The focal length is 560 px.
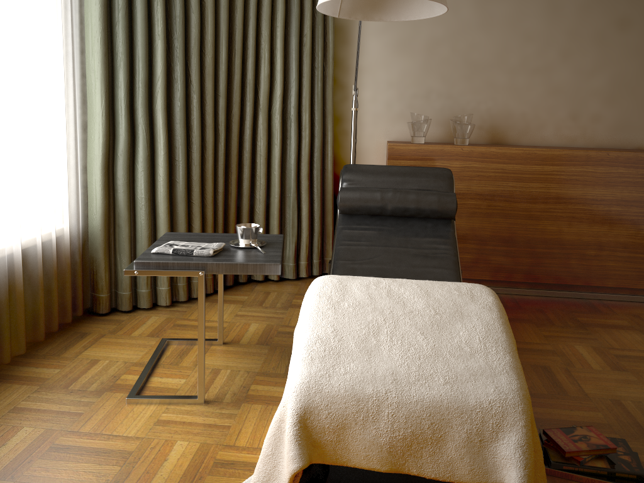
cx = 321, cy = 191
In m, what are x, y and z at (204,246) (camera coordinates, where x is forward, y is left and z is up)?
(2.12, 0.45, -0.21)

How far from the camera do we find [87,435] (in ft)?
5.86

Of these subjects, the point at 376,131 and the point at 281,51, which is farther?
the point at 376,131

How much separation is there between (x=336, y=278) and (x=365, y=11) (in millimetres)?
1022

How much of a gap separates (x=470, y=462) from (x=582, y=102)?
295cm

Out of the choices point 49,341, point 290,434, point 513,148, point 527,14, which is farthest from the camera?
point 527,14

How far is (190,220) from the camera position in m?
3.06

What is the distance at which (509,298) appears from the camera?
10.9ft

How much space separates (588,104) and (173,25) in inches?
104

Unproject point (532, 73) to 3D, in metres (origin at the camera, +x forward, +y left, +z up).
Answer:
(3.64, -1.38, 0.77)

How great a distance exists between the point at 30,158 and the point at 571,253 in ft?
9.63

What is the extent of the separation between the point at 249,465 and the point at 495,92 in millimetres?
2853

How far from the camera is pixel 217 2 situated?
303 centimetres

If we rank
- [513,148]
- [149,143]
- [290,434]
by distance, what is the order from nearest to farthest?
[290,434] < [149,143] < [513,148]

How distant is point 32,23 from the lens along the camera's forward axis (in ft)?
7.35

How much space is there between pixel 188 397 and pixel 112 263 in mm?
1131

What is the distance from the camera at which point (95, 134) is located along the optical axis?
107 inches

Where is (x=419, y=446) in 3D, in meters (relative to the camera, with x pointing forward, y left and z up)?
(1.34, -0.23, -0.62)

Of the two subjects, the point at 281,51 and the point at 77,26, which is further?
the point at 281,51

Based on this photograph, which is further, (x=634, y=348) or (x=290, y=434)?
(x=634, y=348)

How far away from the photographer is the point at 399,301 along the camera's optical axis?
1.68 metres

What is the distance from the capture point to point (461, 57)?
367 cm

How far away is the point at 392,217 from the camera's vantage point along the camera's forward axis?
272 cm
